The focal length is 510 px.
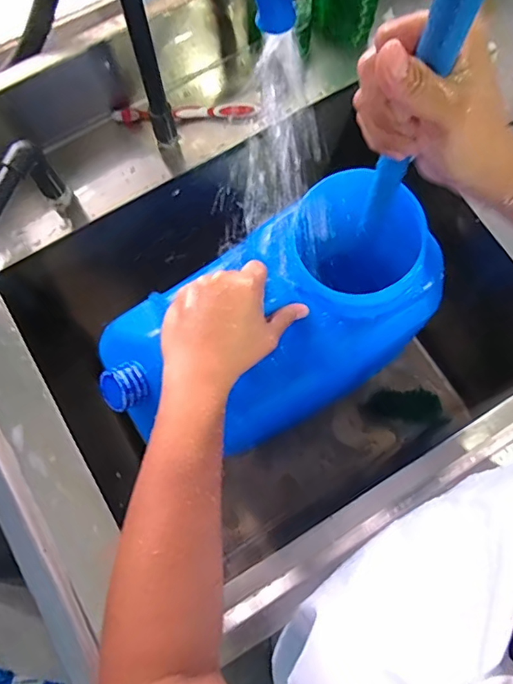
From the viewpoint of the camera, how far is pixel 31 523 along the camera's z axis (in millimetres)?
513

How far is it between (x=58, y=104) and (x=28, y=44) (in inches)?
5.00

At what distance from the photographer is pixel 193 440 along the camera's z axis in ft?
1.196

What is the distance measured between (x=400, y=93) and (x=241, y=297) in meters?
0.188

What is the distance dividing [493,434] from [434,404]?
304mm

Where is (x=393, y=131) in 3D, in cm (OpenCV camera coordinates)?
(7.9, -12.0, 29.4)

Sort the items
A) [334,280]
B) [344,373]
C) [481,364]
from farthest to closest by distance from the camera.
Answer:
[481,364]
[344,373]
[334,280]

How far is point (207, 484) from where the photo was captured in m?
0.360

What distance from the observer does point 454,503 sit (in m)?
0.352

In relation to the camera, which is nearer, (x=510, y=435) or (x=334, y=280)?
(x=334, y=280)

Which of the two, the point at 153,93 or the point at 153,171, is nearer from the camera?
the point at 153,93

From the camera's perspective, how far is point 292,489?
0.866 metres

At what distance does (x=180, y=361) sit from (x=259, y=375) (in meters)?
0.118

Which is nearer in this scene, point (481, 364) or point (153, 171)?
point (153, 171)

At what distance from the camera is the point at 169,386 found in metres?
0.385

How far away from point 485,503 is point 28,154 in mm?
536

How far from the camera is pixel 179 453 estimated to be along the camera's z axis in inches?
14.07

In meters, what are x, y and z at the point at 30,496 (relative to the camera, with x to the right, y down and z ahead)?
(-0.232, 0.160, 0.525)

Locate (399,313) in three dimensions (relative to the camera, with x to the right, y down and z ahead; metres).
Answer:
(0.132, -0.025, 0.467)

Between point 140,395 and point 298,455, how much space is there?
0.495 meters

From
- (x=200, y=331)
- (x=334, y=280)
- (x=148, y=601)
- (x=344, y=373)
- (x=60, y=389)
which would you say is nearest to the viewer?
(x=148, y=601)

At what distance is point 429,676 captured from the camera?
219mm

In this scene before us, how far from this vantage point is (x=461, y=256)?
30.30 inches
